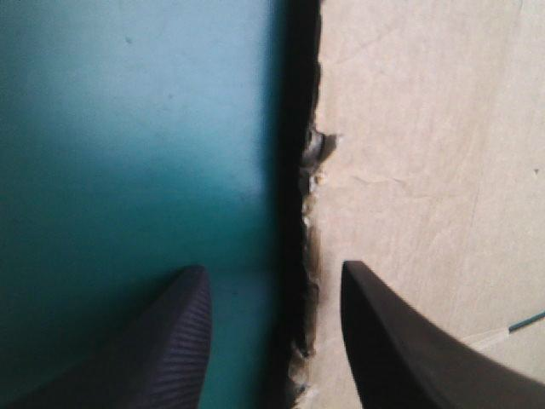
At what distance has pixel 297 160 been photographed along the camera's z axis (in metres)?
0.12

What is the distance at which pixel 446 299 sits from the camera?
0.604ft

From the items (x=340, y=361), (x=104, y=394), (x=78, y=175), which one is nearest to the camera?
(x=104, y=394)

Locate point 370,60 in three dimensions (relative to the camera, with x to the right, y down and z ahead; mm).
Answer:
(30, -36, 124)

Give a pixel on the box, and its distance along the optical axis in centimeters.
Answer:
[426,170], 15.3 centimeters

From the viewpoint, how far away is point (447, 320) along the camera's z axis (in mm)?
189

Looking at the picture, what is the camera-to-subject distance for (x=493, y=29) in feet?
0.47

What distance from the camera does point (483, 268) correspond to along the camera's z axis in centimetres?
19.4

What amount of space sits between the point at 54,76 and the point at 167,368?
0.204 ft

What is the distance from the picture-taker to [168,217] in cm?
10.9

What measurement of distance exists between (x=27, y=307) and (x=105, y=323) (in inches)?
0.74

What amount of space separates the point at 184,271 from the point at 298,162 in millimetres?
44

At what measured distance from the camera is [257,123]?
11.3cm

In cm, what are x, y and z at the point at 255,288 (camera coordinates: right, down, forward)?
(-0.4, 3.3, 13.1)

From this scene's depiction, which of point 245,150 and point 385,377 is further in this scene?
point 245,150

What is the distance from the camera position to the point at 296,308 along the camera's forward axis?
0.456 ft

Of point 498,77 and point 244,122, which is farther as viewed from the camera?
point 498,77

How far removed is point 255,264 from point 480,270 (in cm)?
12.0
